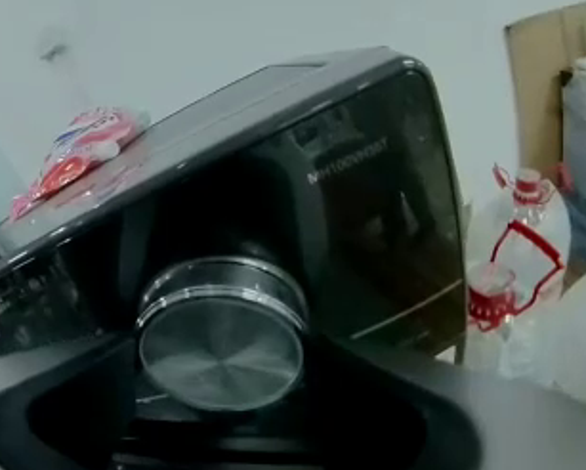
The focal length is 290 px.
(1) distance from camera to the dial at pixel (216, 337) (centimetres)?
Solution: 8.8 centimetres
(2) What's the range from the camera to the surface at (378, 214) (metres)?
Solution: 0.101 metres
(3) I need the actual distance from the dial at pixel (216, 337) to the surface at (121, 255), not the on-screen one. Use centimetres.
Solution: 4.4 centimetres
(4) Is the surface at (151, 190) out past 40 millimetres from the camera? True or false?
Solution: True
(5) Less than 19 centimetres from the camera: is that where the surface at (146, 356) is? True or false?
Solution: True
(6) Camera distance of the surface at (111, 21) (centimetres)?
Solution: 55.5 centimetres
